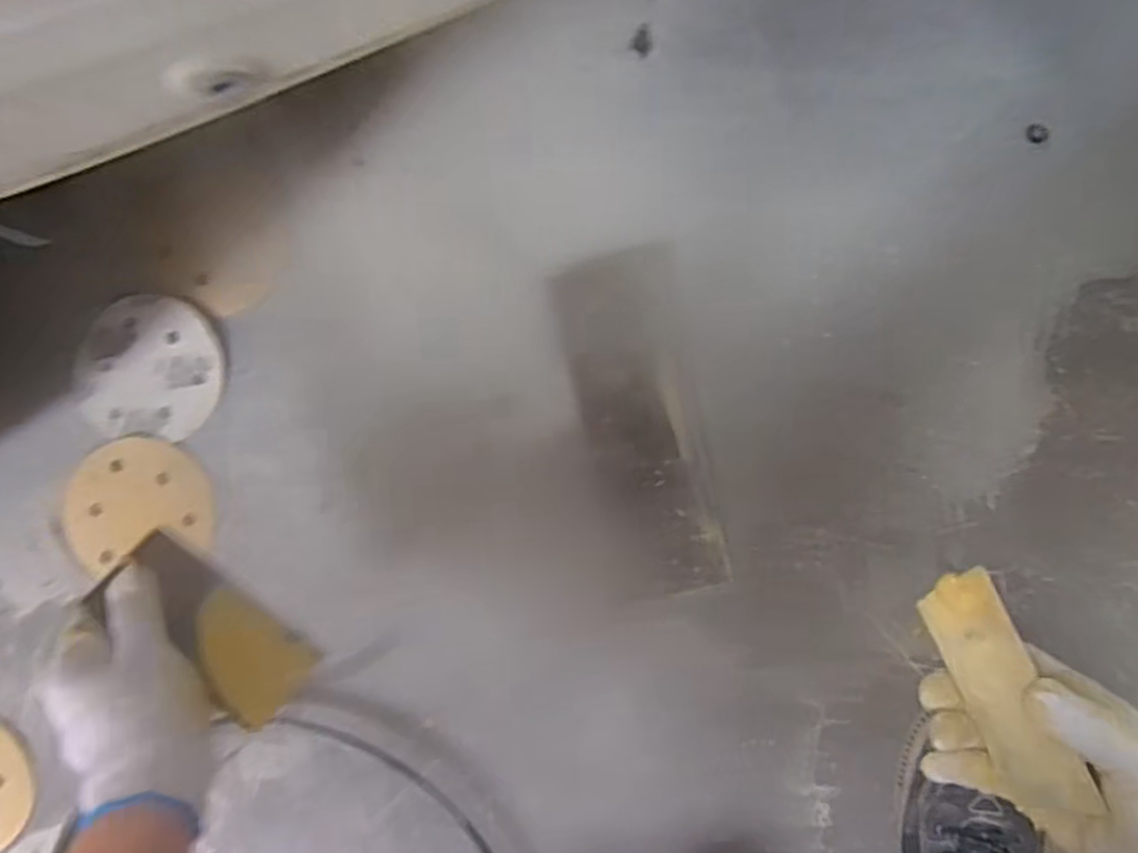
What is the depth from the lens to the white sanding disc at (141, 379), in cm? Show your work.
Edge pixels: (74, 369), (228, 369)
Actual span across the view ≈ 12.3 cm
Span in pixels = 228 - 74 = 154 px
Focal length ≈ 770 px
Distance from the camera = focal length * actual span / span in pixels = 770 * 12.3 / 154 = 61.5 cm
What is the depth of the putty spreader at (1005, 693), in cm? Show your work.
Edge pixels: (948, 574), (1070, 815)
Actual span across the view ≈ 14.8 cm
Span in pixels = sqrt((1070 - 948)^2 + (815 - 574)^2) = 270 px
Distance from the camera = focal length * actual span / span in pixels = 770 * 14.8 / 270 = 42.2 cm
